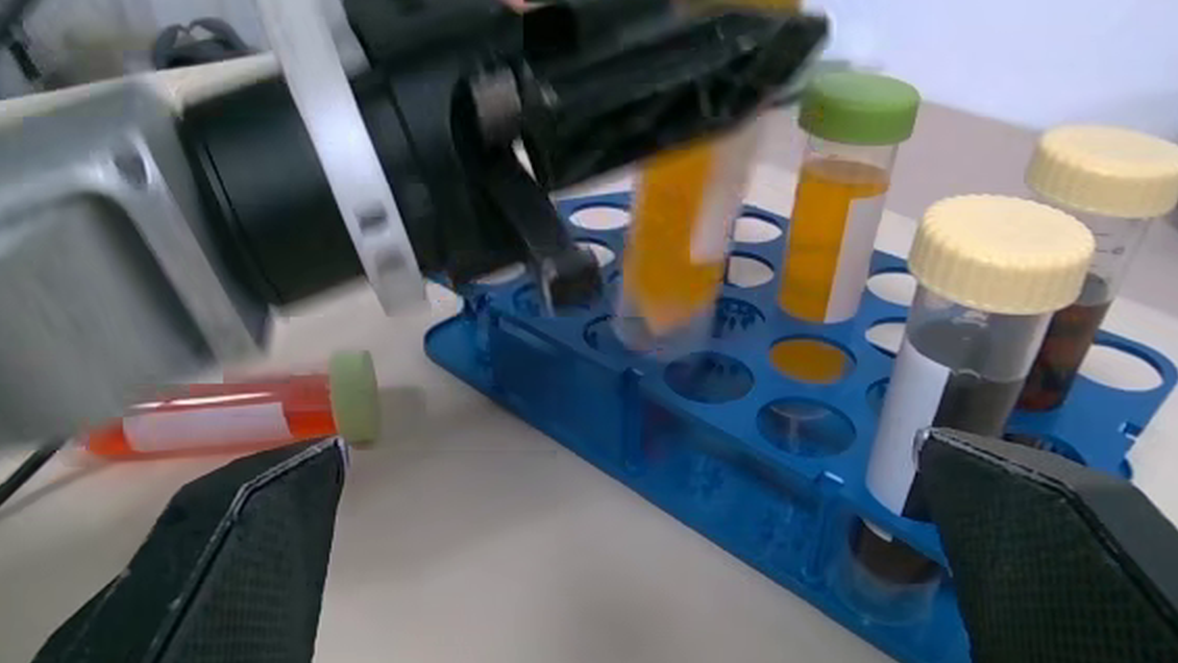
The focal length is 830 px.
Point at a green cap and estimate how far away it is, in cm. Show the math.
Pixel: (860, 109)
Edge pixels: (804, 100), (915, 116)
Apparent span = √((915 − 804)² + (116 − 100)²) = 112 px
Real span ≈ 3.4 cm
Distance = focal length × real span / apparent span = 830 × 3.4 / 112 = 25.2 cm
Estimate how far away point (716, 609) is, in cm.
23.5
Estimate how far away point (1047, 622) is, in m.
0.075
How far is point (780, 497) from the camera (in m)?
0.245
